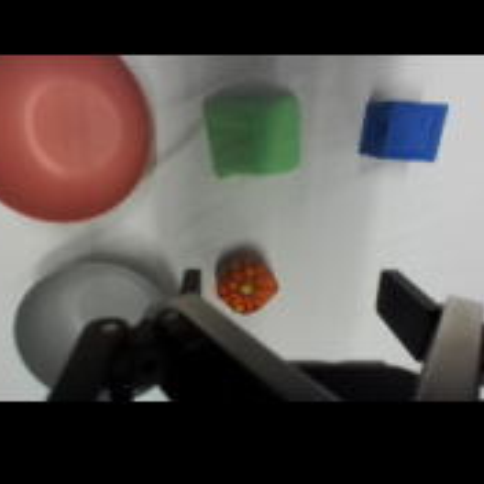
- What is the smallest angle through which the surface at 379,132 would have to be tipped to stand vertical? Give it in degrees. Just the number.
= 3
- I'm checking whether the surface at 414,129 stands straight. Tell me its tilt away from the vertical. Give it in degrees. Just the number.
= 86
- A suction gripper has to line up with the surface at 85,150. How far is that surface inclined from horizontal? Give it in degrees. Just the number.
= 3
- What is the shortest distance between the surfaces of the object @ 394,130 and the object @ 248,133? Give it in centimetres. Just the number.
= 6.3
